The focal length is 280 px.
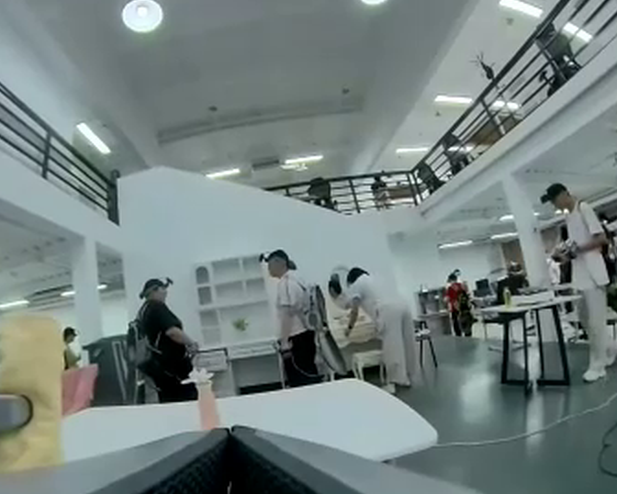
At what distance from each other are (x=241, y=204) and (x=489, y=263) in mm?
7965

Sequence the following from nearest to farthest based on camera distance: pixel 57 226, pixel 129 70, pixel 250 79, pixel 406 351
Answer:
pixel 57 226 → pixel 406 351 → pixel 129 70 → pixel 250 79

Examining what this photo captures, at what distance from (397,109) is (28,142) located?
7.810 metres

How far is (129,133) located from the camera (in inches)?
205.06

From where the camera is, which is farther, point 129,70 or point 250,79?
point 250,79

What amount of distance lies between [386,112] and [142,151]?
253.40 inches

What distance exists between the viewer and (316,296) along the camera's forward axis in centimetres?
261.5

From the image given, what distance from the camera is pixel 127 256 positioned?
12.398 ft

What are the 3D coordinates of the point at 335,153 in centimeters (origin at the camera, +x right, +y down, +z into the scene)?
(99.3, -326.8, 988.5)

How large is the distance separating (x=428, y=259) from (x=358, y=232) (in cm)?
391.6

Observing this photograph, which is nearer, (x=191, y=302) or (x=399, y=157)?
(x=191, y=302)

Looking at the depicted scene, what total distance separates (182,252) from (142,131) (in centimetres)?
408.5

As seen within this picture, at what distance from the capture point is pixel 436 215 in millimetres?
6297

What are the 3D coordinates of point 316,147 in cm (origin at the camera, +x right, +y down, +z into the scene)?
(35.0, -330.3, 934.9)

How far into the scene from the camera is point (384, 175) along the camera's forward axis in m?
7.168

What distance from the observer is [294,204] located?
4.565m

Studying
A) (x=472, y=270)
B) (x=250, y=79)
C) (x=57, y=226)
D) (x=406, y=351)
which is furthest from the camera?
(x=472, y=270)

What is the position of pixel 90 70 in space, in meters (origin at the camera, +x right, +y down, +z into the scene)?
(-3.518, -3.321, 3.563)

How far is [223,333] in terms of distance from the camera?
12.163 feet

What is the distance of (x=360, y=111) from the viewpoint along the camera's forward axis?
26.555 feet

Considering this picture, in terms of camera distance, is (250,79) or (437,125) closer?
(250,79)

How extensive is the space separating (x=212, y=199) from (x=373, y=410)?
4.111m

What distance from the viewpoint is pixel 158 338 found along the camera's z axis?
2.229 metres
